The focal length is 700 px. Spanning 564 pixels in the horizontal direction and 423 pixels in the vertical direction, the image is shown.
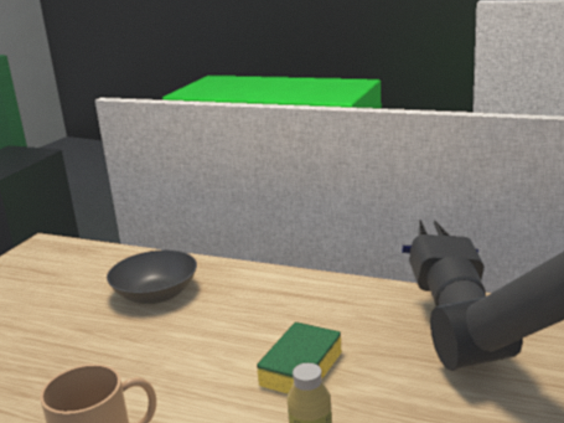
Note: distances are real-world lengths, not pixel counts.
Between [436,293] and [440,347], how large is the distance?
0.082 metres

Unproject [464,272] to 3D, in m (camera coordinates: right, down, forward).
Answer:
(0.244, 0.081, 0.940)

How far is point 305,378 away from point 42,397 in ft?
0.929

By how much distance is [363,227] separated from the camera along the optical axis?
142.9cm

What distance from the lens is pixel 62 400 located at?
808mm

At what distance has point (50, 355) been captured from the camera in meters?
1.021

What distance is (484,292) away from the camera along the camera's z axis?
942mm

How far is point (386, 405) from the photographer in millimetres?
865

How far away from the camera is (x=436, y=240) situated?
1.022 meters

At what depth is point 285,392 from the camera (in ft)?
2.943

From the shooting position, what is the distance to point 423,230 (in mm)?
1102

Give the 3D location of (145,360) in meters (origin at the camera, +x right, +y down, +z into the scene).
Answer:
(-0.190, 0.208, 0.992)

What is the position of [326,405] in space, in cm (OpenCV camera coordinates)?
(4.8, 20.6, 75.4)

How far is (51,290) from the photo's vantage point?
120.1cm
